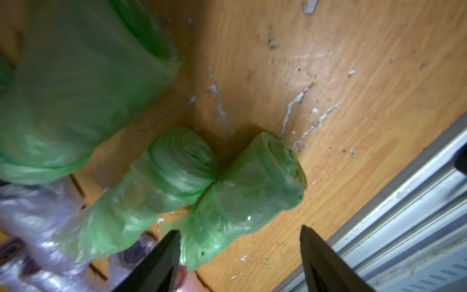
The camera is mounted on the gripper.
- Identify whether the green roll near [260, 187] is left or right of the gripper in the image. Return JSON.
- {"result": "right"}
